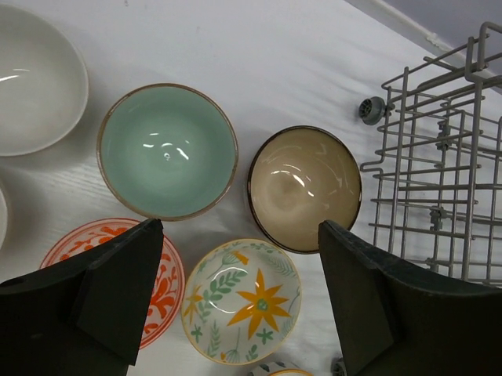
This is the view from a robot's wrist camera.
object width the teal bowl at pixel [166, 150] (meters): 0.119
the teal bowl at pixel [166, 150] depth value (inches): 12.2
